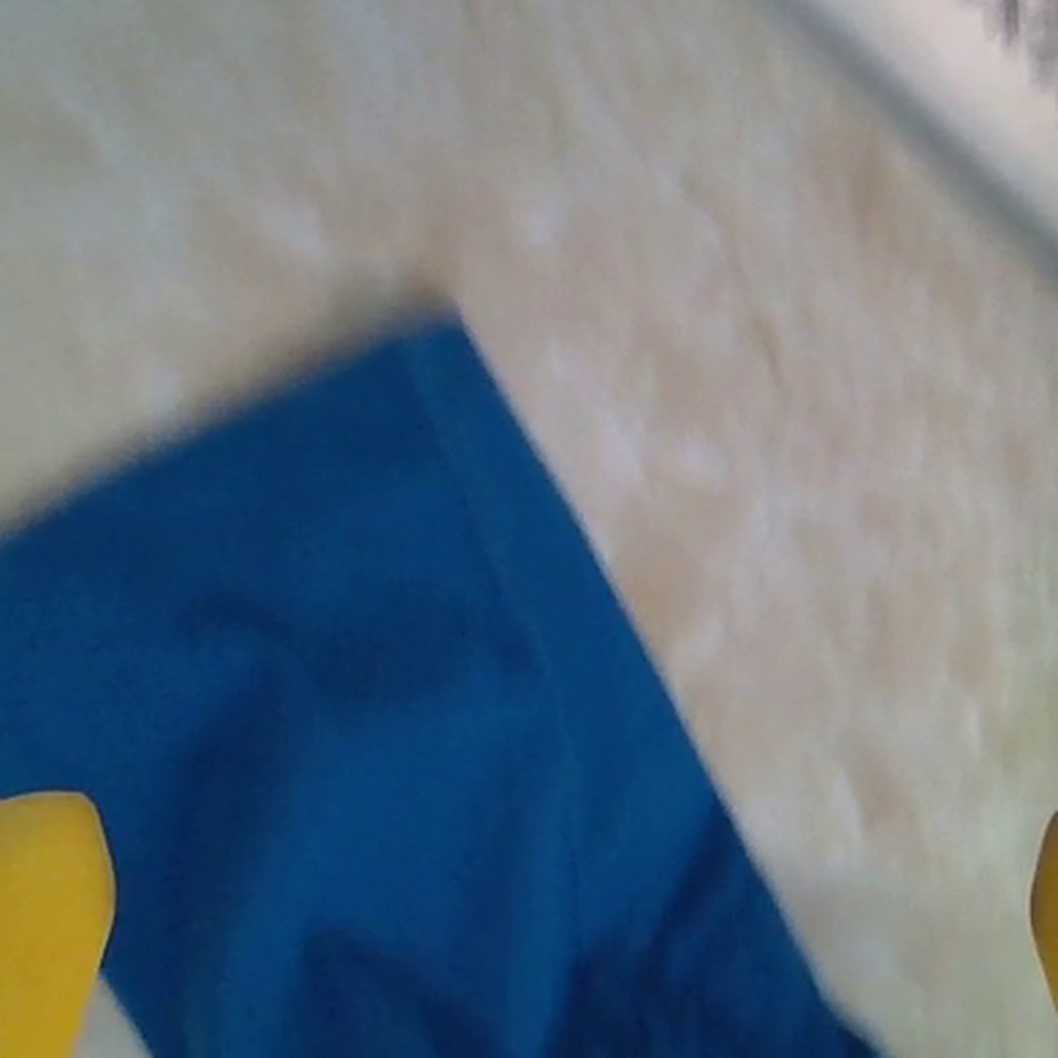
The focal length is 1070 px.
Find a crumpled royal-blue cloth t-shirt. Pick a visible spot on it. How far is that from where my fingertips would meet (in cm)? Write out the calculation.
Where the fingertips would meet: pixel (571, 856), depth ≈ 9.4 cm
Crumpled royal-blue cloth t-shirt: pixel (367, 731), depth ≈ 24.6 cm
Forward = object depth - fingertip depth = 24.6 - 9.4 = 15.2 cm
Right of the fingertips ≈ -4.6 cm
Down from the fingertips ≈ 2.6 cm
Distance = √(forward² + right² + down²) = √(15.2² + (-4.6)² + 2.6²) = 16.1 cm
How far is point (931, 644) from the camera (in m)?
0.41
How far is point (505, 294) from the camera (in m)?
0.30
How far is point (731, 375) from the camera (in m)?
0.35
